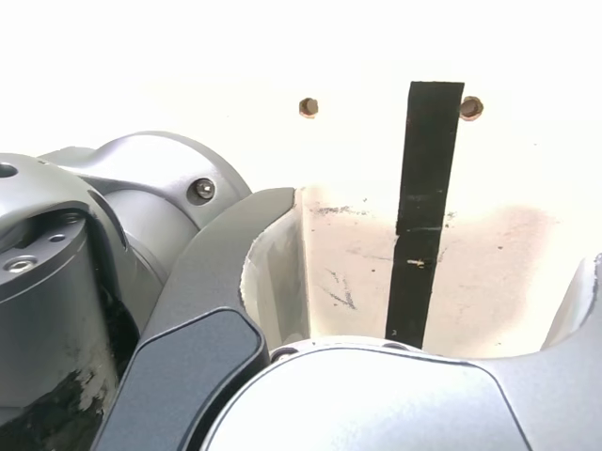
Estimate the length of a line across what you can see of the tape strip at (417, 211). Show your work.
True size ≈ 2.0 cm
Opposite edges: (398, 209), (444, 216)
Apparent size = √((444 − 398)² + (216 − 209)²) = 47 px
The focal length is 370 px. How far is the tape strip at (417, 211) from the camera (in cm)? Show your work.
Distance from the camera = focal length × true size / apparent size = 370 × 2.0 / 47 = 15.7 cm
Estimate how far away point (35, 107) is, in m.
0.187
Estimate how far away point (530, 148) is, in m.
0.143
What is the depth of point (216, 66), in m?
0.156
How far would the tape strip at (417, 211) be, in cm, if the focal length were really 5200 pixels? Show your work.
Distance from the camera = focal length × true size / apparent size = 5200 × 2.0 / 47 = 221.3 cm
